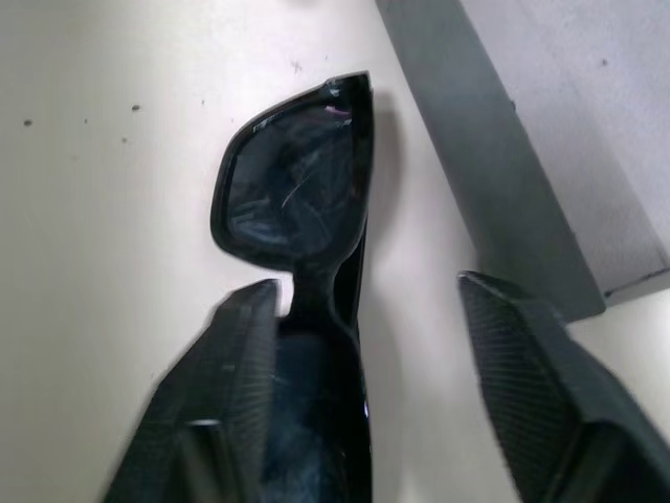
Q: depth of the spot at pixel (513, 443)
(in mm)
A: 74 millimetres or so.
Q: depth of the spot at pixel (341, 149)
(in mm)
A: 128 millimetres or so.
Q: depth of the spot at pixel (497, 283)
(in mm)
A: 95 millimetres or so.
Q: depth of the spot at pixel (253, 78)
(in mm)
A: 156 millimetres or so.
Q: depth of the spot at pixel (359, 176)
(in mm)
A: 124 millimetres or so.
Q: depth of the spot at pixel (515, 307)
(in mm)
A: 78 millimetres or so.
